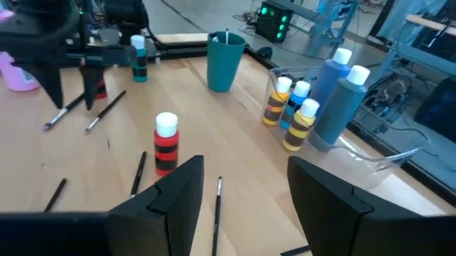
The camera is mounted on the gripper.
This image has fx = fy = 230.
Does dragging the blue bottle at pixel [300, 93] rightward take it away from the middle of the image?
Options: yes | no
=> yes
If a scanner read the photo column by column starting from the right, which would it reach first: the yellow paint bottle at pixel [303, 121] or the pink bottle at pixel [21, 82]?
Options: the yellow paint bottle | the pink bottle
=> the yellow paint bottle
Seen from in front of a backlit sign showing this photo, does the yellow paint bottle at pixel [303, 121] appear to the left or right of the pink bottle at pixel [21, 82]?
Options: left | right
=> right
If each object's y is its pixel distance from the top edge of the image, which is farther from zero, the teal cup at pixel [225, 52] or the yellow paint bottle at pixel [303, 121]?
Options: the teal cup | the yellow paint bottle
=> the yellow paint bottle
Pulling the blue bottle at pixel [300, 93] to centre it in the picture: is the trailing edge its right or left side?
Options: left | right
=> right
